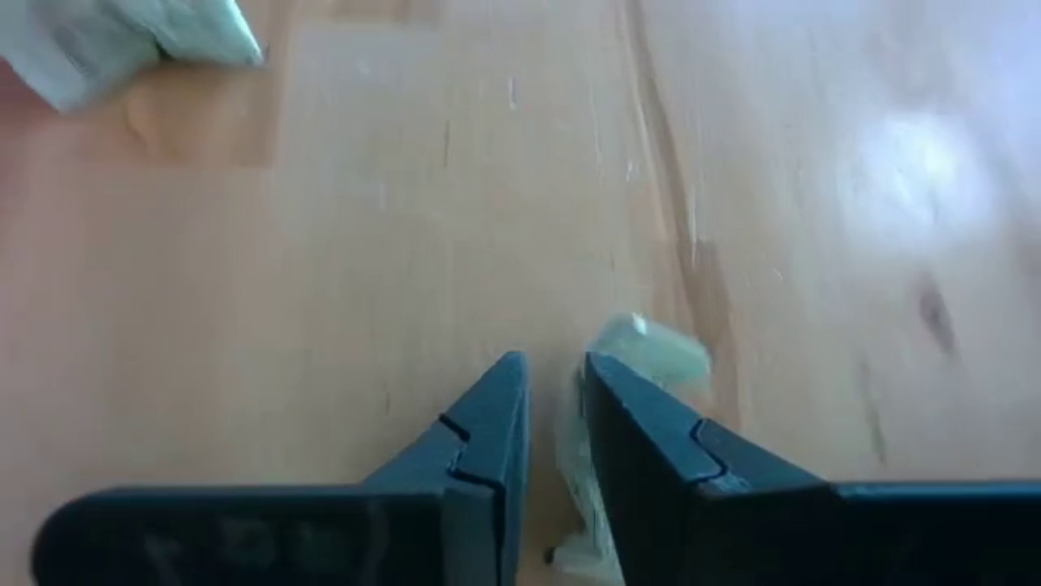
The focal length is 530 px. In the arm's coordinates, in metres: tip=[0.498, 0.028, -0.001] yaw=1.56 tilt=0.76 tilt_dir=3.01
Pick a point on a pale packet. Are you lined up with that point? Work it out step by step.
Pale packet: pixel (643, 355)
Going straight down, the gripper lands at: (560, 390)
Gap right in the picture ≈ 0.018 m
Gap up in the picture ≈ 0.008 m
Picture right, in the arm's axes = (cos(yaw), sin(yaw)) = (cos(1.56), sin(1.56)) = (0.011, 1.000)
Picture up, in the arm's axes = (-sin(yaw), cos(yaw)) = (-1.000, 0.011)
Move = gap right × picture right + gap up × picture up = 0.018 × (0.011, 1.000) + 0.008 × (-1.000, 0.011) = (-0.008, 0.018) m
Target = tip + move = (0.498, 0.028) + (-0.008, 0.018) = (0.490, 0.046) m
Length of the move = √((-0.008)² + 0.018²) = 0.01970 m
Lined up (within 0.02 m)? 0.01970 < 0.02, so yes
